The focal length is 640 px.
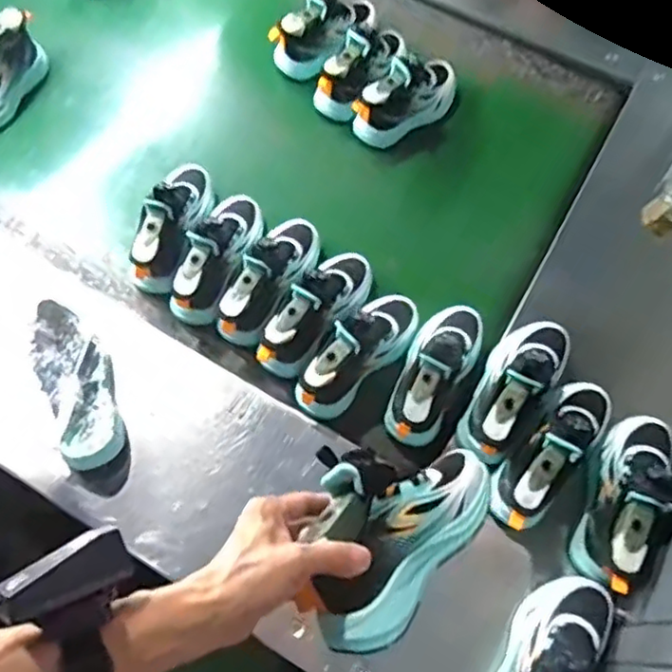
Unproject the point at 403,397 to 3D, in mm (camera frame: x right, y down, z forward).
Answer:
(80, 72, 754)

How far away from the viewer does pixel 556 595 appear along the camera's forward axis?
688 mm

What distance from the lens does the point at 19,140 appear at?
101.1cm

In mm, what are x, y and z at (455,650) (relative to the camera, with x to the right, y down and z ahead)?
(129, 340, 695)

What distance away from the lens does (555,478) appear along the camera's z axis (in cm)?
69.3

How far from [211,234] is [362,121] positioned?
32.7cm

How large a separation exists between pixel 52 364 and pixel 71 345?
0.105 ft

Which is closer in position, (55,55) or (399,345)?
(399,345)

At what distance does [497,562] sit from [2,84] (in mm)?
974

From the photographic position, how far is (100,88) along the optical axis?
1.10 m

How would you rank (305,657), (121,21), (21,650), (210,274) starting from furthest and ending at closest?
(121,21), (210,274), (305,657), (21,650)

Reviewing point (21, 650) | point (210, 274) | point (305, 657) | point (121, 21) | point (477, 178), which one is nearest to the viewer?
point (21, 650)

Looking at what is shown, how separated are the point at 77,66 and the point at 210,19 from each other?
0.30m

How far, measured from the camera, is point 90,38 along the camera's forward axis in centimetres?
110.9

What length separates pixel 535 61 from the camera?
1144 millimetres

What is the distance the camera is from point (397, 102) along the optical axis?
97.6 centimetres

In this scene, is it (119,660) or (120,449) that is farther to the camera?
(120,449)

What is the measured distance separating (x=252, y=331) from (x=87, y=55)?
24.40 inches

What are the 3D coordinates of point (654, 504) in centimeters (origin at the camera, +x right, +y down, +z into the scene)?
(32.9, 17.4, 66.5)

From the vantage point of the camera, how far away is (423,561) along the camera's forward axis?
0.50 meters

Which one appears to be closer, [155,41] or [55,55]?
[55,55]

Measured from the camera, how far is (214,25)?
1252 mm

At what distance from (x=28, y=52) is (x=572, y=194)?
34.10 inches
